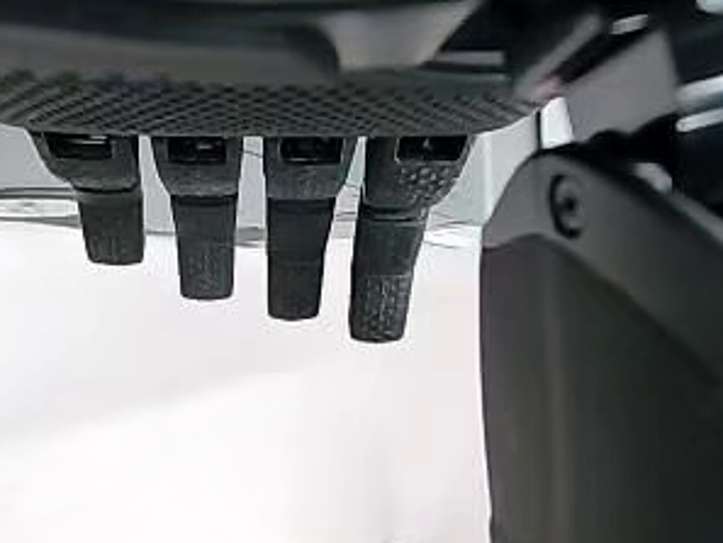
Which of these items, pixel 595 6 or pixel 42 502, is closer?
pixel 595 6

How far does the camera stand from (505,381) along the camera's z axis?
0.278 ft

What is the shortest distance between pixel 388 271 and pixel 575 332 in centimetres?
10.3

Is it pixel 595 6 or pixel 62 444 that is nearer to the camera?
pixel 595 6

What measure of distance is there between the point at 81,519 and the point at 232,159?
86.1cm

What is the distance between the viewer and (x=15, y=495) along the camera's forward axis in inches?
30.30

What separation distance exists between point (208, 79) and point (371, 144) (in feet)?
0.21

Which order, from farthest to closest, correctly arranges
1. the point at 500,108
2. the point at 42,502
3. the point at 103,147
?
1. the point at 42,502
2. the point at 103,147
3. the point at 500,108

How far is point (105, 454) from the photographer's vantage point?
91.6cm

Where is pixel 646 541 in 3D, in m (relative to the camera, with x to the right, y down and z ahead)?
(0.025, 0.024, 0.069)

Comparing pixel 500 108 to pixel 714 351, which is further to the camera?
pixel 500 108

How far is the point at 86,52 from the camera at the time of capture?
60mm

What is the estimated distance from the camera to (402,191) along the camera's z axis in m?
0.14

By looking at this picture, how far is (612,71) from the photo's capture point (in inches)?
2.63

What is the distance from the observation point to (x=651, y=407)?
0.216 feet

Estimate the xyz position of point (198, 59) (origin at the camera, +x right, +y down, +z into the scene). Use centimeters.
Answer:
(-1.4, -1.8, 6.3)

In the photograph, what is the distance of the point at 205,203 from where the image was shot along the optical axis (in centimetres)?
16.0

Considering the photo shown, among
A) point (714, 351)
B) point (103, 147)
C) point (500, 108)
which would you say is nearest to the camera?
point (714, 351)

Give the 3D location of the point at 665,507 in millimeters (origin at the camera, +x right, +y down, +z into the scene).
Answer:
(26, 20, 66)

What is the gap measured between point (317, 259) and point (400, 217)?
0.099 feet

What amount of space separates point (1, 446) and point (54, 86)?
2.622 ft

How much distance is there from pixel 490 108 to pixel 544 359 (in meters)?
0.03

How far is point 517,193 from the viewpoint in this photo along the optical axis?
0.258 feet
